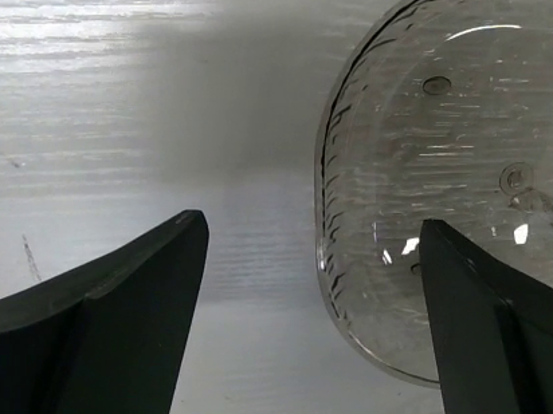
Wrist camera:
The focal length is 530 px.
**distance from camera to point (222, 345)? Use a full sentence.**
Point (222, 345) lies at roughly 19.5 cm from the camera.

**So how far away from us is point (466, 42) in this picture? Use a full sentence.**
Point (466, 42) has a depth from the camera of 15.4 cm.

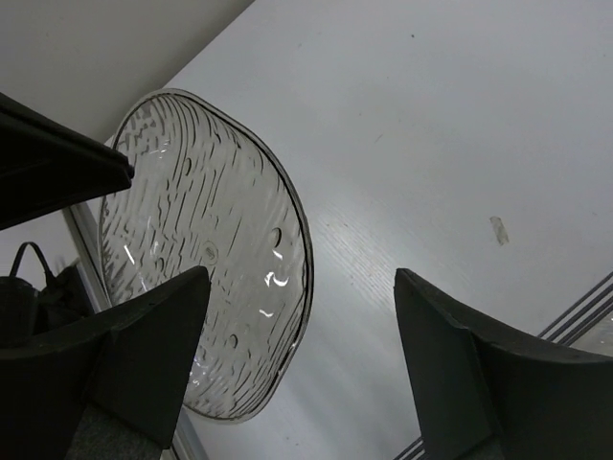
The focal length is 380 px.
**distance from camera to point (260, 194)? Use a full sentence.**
Point (260, 194) lies at roughly 15.4 cm from the camera.

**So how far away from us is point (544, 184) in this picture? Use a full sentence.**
Point (544, 184) has a depth from the camera of 37.4 cm.

